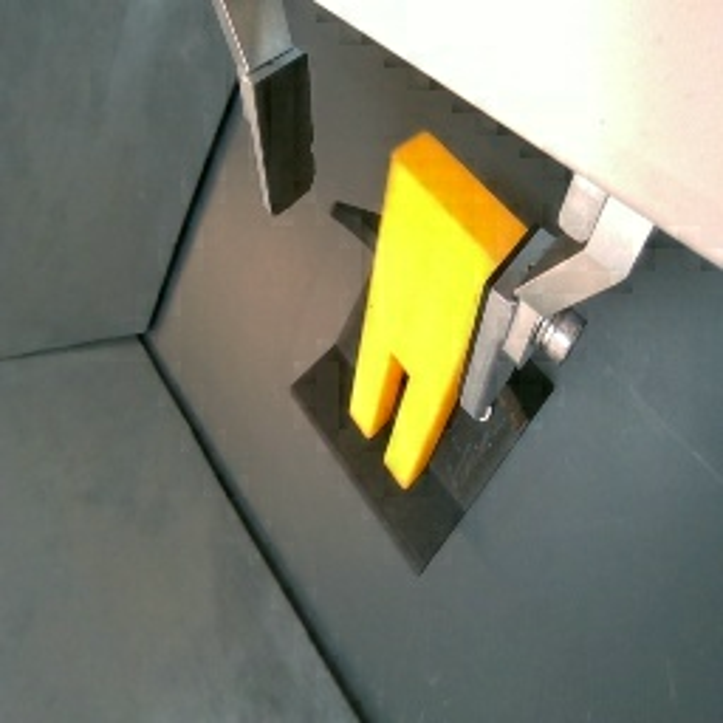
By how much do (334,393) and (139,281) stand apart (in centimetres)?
22.3

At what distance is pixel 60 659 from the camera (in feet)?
1.087

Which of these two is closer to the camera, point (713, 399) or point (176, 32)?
point (713, 399)

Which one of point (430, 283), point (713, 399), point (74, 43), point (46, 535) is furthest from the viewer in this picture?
point (46, 535)

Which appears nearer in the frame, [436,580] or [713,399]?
[713,399]

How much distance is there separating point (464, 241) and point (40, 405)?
0.421 metres

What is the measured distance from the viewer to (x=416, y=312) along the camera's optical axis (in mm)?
189

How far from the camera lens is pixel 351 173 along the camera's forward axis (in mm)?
299

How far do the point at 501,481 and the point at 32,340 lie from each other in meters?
0.431

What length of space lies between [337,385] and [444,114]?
0.143 metres

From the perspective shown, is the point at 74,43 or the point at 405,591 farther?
the point at 74,43

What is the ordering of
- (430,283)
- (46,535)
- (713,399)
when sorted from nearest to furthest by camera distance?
(430,283), (713,399), (46,535)

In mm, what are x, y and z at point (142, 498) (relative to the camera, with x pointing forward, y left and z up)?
(375, 180, -88)

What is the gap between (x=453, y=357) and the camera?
0.594 ft

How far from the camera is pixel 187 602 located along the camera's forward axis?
1.132ft

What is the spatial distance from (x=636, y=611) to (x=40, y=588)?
1.371 feet

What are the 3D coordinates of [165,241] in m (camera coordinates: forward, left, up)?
(0.385, 0.165, 0.079)

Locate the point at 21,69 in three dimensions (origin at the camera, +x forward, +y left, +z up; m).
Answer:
(0.326, 0.247, 0.163)

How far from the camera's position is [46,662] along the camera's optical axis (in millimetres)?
331

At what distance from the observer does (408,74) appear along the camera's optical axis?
0.894 feet

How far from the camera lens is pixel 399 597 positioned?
303 mm

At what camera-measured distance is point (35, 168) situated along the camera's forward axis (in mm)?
354

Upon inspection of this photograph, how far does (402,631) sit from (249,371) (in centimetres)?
18.9
